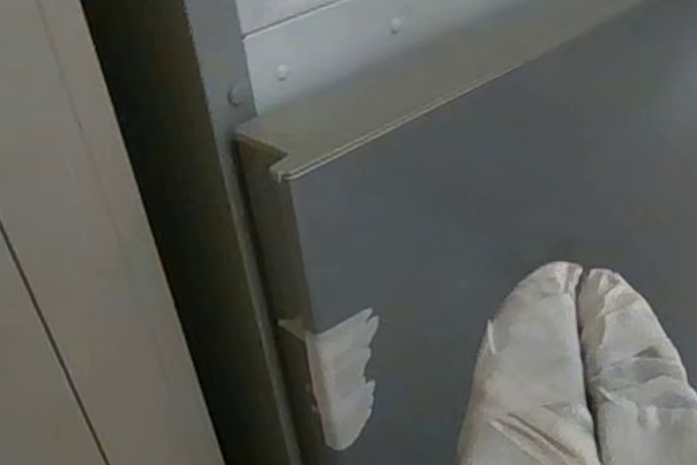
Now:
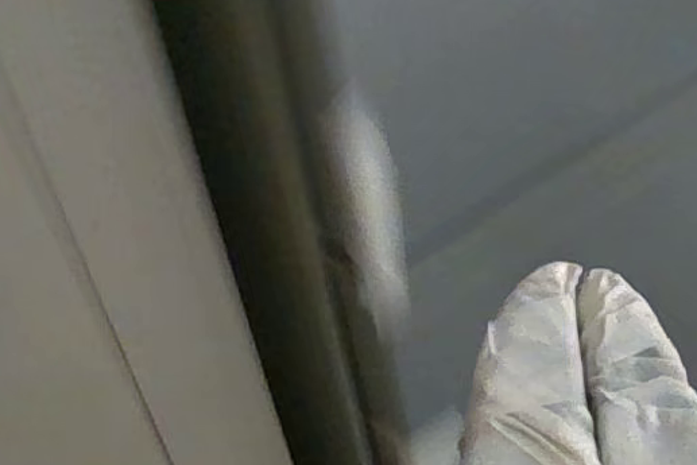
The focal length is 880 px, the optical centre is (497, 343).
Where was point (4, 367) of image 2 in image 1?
out of view
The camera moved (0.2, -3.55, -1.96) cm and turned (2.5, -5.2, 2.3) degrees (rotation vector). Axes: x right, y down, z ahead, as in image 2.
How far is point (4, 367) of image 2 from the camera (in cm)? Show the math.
Same point in image 1: out of view, so can't triangulate
Estimated depth ≈ 39.4 cm
